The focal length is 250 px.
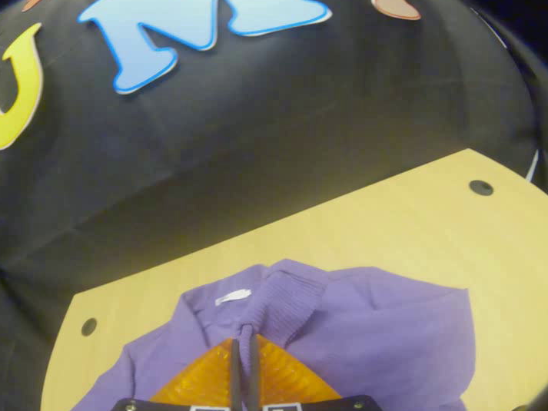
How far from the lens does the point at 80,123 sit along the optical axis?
1.027 feet

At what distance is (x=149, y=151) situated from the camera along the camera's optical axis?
0.366 meters

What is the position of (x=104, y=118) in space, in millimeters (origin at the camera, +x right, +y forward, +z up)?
(-271, 318, 177)

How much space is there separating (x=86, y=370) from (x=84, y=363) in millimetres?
24

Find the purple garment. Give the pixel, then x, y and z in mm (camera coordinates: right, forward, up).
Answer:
(364, 336), at (89, 188, -133)

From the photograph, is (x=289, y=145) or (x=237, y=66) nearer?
(x=237, y=66)

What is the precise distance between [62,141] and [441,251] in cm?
66.7

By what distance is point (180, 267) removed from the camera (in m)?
0.454

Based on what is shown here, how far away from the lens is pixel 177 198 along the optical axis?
1.397 feet

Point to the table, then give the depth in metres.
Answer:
(443, 213), 0.360 metres

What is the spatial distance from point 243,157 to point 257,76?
157 mm

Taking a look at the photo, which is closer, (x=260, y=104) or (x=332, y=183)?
(x=260, y=104)

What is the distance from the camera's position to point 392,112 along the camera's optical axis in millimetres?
415

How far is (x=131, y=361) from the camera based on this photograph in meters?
0.259

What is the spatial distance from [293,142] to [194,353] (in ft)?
1.304

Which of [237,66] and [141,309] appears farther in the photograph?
[141,309]

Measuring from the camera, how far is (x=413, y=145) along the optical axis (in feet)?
1.529

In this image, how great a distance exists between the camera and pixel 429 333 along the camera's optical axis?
16.5cm

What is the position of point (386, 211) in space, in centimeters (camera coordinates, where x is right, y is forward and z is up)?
(20.2, 41.3, -0.7)
